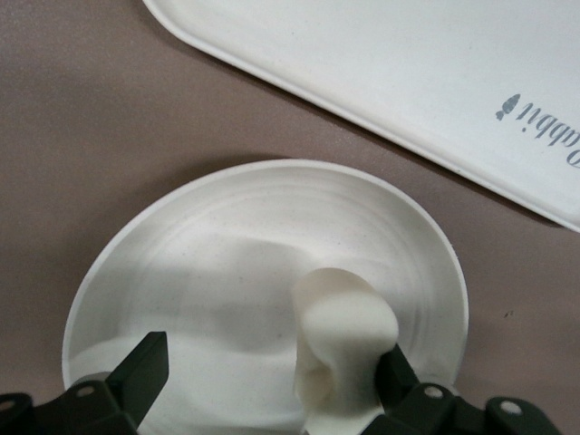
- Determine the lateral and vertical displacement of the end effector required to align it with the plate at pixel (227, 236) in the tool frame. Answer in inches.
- left 0.8 inches / up 2.1 inches
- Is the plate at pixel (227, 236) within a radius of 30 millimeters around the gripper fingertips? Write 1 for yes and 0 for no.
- 0
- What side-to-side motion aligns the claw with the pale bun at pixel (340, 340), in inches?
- right 1.1 inches
